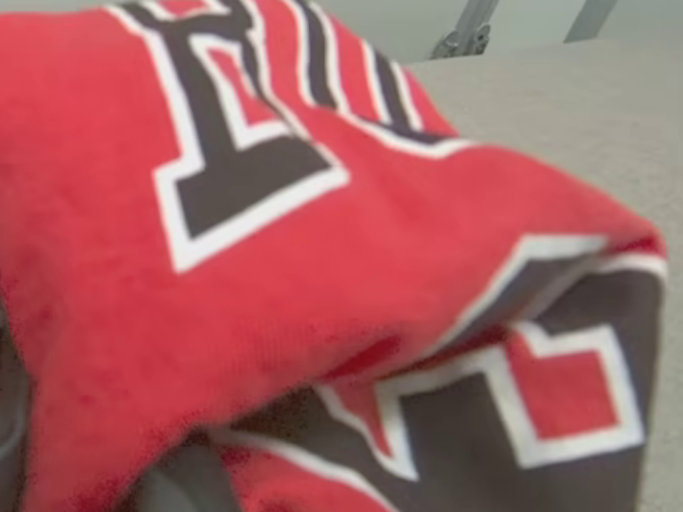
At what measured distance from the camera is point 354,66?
12.7 centimetres

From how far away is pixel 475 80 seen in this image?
535mm

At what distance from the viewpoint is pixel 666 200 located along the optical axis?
42.3 centimetres

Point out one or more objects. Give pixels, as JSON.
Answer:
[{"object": "jersey", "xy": [271, 232]}]

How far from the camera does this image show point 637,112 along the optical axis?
0.541m

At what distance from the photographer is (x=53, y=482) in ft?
0.223

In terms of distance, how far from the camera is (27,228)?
0.240 ft

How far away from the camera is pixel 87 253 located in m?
0.074
